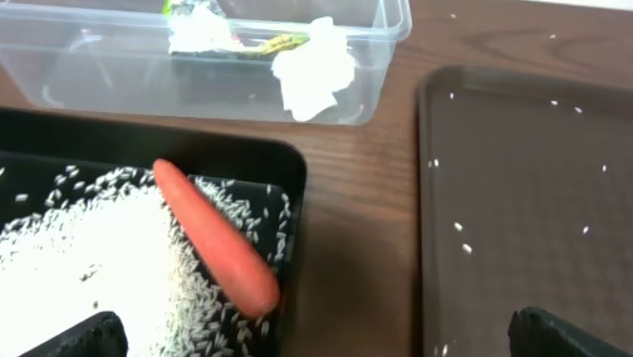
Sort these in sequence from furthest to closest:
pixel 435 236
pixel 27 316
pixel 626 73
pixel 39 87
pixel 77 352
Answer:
pixel 626 73, pixel 39 87, pixel 435 236, pixel 27 316, pixel 77 352

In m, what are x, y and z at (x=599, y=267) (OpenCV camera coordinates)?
(0.202, 0.063, 0.285)

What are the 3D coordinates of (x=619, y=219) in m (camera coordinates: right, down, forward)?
(0.236, 0.032, 0.312)

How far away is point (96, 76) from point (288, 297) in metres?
0.224

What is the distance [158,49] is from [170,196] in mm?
106

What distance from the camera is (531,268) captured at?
11.06 inches

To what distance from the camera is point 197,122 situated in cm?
35.0

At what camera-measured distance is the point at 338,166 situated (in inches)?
12.99

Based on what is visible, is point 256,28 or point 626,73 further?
point 626,73

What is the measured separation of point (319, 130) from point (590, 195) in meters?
0.227

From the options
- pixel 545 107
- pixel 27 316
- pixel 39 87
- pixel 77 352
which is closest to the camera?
pixel 77 352

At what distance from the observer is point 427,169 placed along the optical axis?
32.6 cm

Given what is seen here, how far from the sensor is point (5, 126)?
29.7cm

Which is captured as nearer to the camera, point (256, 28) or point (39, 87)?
point (256, 28)

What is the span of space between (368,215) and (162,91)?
0.190 m

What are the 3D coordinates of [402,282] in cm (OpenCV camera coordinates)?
(5.8, 7.0, 27.2)

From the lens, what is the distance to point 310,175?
32.3 cm

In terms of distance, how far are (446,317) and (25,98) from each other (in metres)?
0.383

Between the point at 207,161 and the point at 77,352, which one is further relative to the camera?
the point at 207,161

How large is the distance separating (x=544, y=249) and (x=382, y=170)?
0.132m

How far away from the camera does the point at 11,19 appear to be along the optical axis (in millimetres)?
274

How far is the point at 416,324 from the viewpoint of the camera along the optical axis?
0.837 ft

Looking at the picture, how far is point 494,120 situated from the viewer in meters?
0.370
